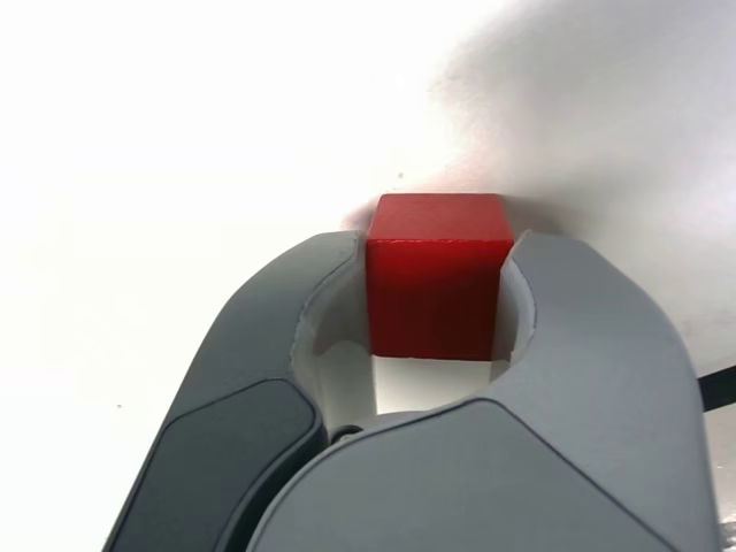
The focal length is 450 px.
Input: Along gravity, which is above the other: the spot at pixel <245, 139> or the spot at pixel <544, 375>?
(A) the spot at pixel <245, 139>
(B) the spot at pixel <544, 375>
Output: B
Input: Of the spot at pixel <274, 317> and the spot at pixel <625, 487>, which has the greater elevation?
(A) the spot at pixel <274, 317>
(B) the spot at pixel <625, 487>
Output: B
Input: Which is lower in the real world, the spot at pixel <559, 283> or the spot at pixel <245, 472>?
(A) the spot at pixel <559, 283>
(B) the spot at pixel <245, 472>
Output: A
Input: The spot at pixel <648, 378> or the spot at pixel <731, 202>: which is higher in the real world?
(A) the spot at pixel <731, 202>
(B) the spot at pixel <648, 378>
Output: B
